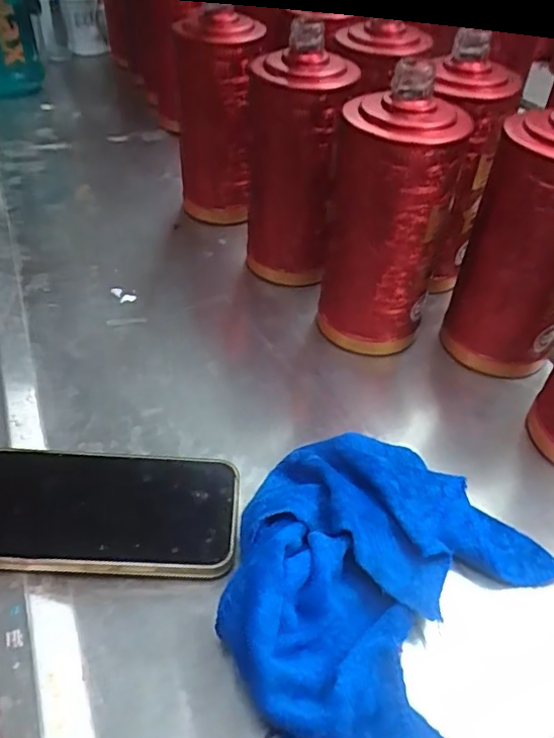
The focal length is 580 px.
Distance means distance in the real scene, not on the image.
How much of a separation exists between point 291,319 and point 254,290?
5.6 cm

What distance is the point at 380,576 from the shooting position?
0.999 ft

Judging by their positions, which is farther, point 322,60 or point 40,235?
point 40,235

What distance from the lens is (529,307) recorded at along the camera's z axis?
0.421 meters

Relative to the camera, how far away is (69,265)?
1.797 ft

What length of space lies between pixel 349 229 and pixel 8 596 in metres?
0.330

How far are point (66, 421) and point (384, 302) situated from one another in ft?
0.807

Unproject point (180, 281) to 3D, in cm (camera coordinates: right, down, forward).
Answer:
(-8.9, -8.0, 53.7)

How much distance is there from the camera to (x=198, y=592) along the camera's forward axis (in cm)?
32.1

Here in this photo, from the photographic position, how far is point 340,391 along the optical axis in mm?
446

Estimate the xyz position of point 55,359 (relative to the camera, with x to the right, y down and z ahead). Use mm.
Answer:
(-170, -7, 447)

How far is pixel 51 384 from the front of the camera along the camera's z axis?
0.429m

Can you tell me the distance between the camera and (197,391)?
16.92 inches

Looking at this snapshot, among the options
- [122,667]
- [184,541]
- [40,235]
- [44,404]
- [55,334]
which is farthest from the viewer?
[40,235]

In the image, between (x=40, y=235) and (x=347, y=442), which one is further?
(x=40, y=235)

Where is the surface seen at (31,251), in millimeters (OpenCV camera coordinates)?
(-235, -113, 560)

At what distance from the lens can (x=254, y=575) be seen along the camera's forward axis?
0.913 ft

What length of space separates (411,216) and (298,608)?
263 mm

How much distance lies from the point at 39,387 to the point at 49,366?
22 mm

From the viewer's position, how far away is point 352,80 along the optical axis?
47.8 centimetres

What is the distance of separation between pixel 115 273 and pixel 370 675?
1.313 feet

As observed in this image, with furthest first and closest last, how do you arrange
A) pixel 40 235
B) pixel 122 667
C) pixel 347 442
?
pixel 40 235
pixel 347 442
pixel 122 667

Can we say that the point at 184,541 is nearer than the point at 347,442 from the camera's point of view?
Yes
